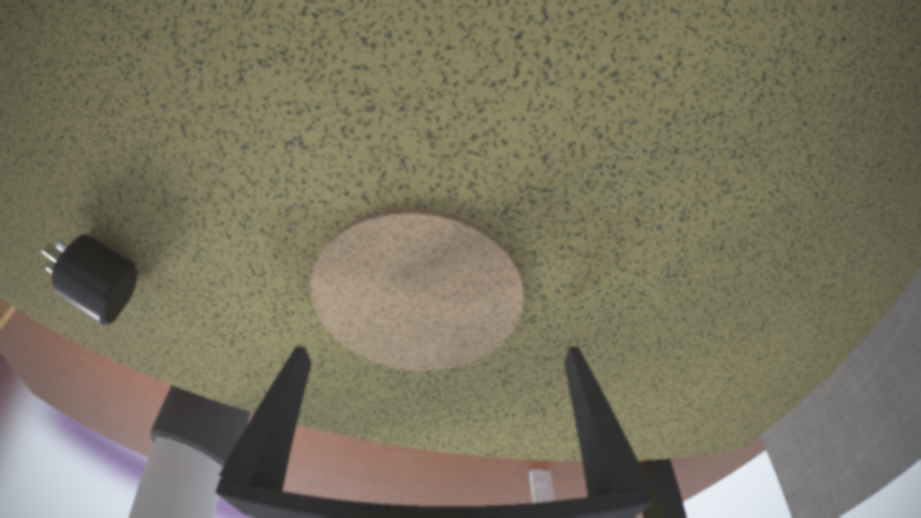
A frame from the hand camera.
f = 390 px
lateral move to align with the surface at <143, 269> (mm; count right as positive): -156
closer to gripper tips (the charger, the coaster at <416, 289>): coaster
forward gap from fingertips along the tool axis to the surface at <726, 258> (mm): 28
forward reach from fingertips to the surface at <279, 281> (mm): 27
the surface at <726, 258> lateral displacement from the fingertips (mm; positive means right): 138
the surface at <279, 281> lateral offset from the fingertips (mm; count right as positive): -70
